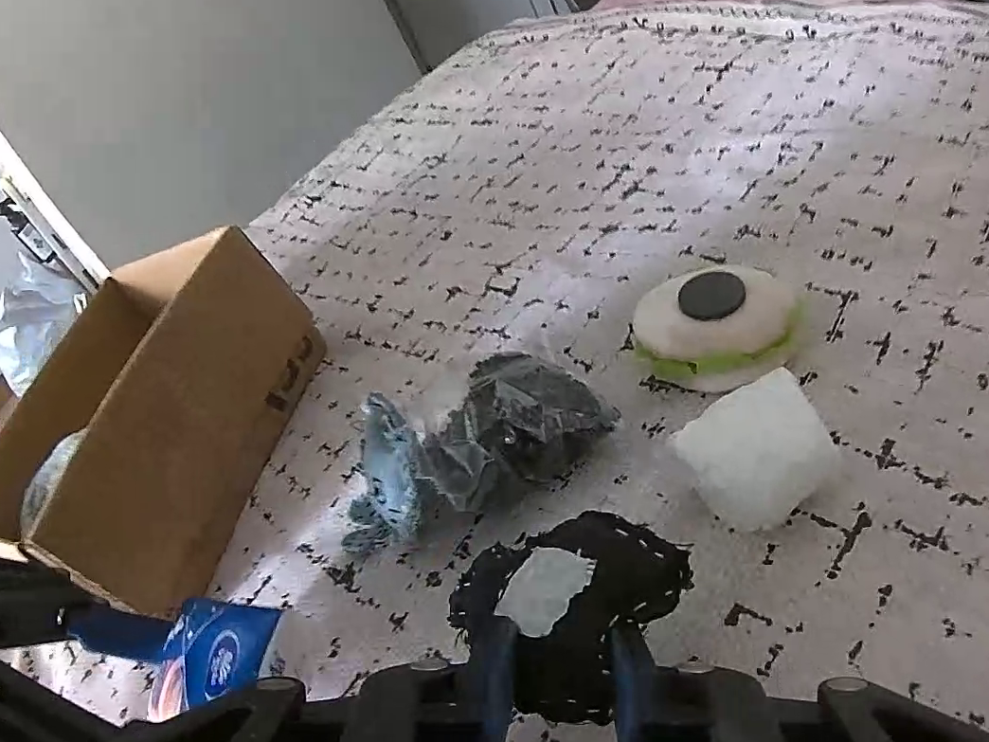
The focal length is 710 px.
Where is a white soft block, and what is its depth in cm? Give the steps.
Location: (758, 449)
Endpoints: (699, 493), (819, 417)
Span in the image = sqrt((819 - 699)**2 + (493 - 417)**2) = 142 px
Physical span ~ 4.3 cm
Depth = focal length * physical span / span in the image = 710 * 4.3 / 142 = 21.5 cm
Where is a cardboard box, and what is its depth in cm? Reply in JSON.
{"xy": [184, 371], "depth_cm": 30.4}
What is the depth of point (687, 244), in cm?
31.1
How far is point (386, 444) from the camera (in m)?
0.253
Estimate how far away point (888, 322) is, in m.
0.243
